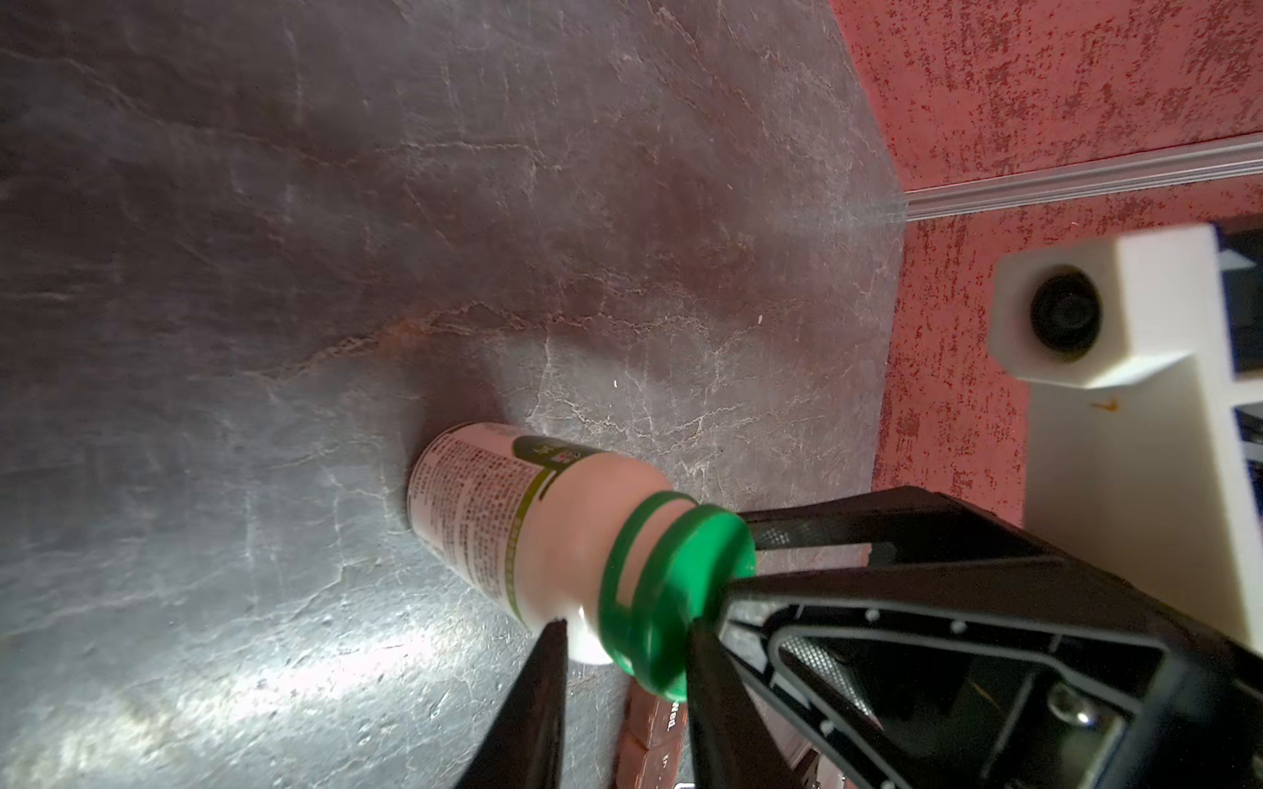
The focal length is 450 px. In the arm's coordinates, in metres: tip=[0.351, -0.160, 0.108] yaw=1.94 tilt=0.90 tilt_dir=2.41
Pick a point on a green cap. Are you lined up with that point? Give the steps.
Green cap: pixel (704, 551)
Where the gripper would land if lowered vertically: (623, 649)
Gap right in the picture ≈ 0.014 m
Gap up in the picture ≈ 0.018 m
Picture right, in the arm's axes = (cos(yaw), sin(yaw)) = (cos(1.94), sin(1.94)) = (-0.361, 0.933)
Picture up, in the arm's axes = (-sin(yaw), cos(yaw)) = (-0.933, -0.361)
Move = gap right × picture right + gap up × picture up = 0.014 × (-0.361, 0.933) + 0.018 × (-0.933, -0.361) = (-0.022, 0.007) m
Target = tip + move = (0.351, -0.160) + (-0.022, 0.007) = (0.329, -0.153) m
Length of the move = √((-0.022)² + 0.007²) = 0.023 m
Lined up (within 0.02 m)? 0.023 ≥ 0.02, so no
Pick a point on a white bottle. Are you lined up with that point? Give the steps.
White bottle: pixel (559, 524)
Where the gripper would land if lowered vertically: (623, 649)
Gap right in the picture ≈ 0.001 m
Gap up in the picture ≈ 0.020 m
Picture right, in the arm's axes = (cos(yaw), sin(yaw)) = (cos(1.94), sin(1.94)) = (-0.361, 0.933)
Picture up, in the arm's axes = (-sin(yaw), cos(yaw)) = (-0.933, -0.361)
Move = gap right × picture right + gap up × picture up = 0.001 × (-0.361, 0.933) + 0.020 × (-0.933, -0.361) = (-0.019, -0.006) m
Target = tip + move = (0.351, -0.160) + (-0.019, -0.006) = (0.332, -0.166) m
Length of the move = √((-0.019)² + (-0.006)²) = 0.01992 m
Lined up (within 0.02 m)? 0.01992 < 0.02, so yes
